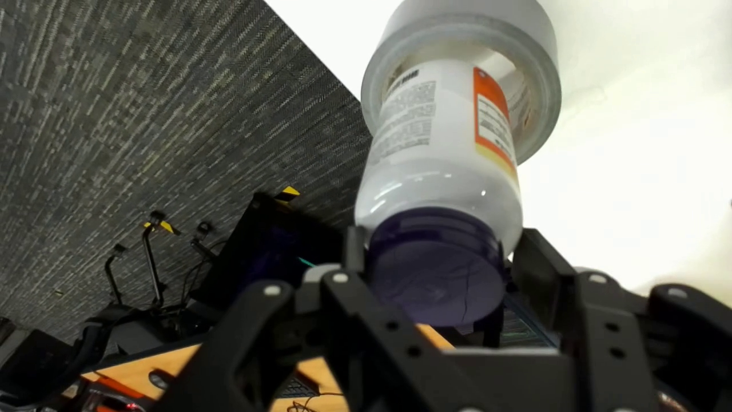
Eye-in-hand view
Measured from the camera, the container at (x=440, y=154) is 5.7 in away.
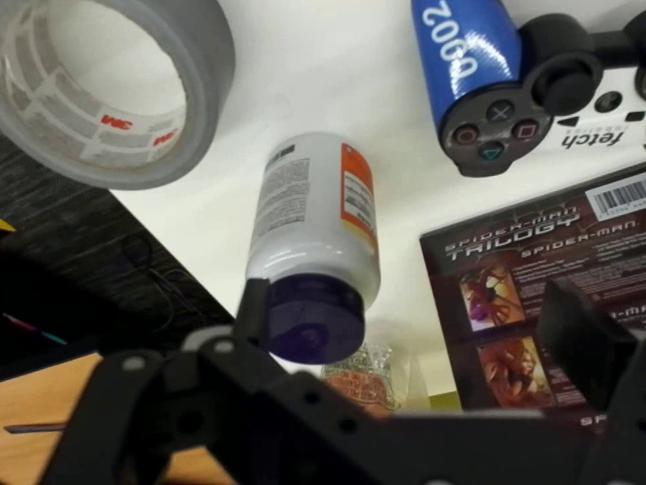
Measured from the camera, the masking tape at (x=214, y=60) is 8.1 in away.
